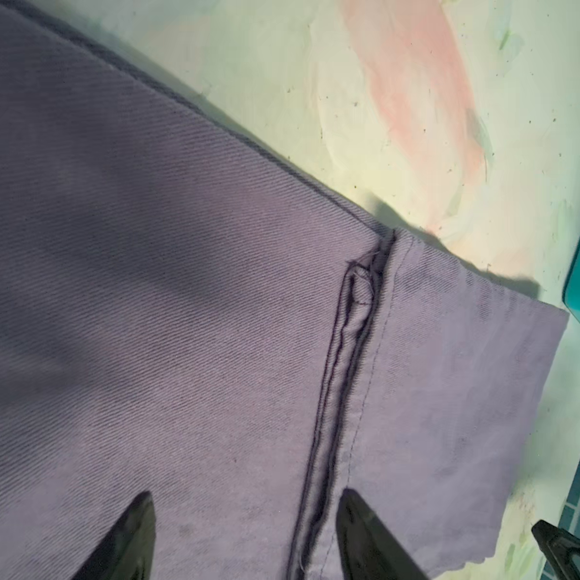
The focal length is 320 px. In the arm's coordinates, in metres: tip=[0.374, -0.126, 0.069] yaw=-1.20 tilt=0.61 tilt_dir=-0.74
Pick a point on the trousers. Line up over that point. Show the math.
Trousers: at (54, 311)
Going straight down, the gripper lands at: (173, 416)
Offset right in the picture ≈ -0.039 m
Offset up in the picture ≈ 0.048 m
Picture right, in the arm's axes = (cos(yaw), sin(yaw)) = (cos(-1.20), sin(-1.20)) = (0.362, -0.932)
Picture up, in the arm's axes = (-sin(yaw), cos(yaw)) = (0.932, 0.362)
Move = offset right · picture right + offset up · picture up = -0.039 · (0.362, -0.932) + 0.048 · (0.932, 0.362) = (0.031, 0.054) m
Goal = tip + move = (0.374, -0.126) + (0.031, 0.054) = (0.405, -0.072) m
Length of the move = √(0.031² + 0.054²) = 0.062 m
Lined up already (within 0.02 m)? 0.062 ≥ 0.02, so no
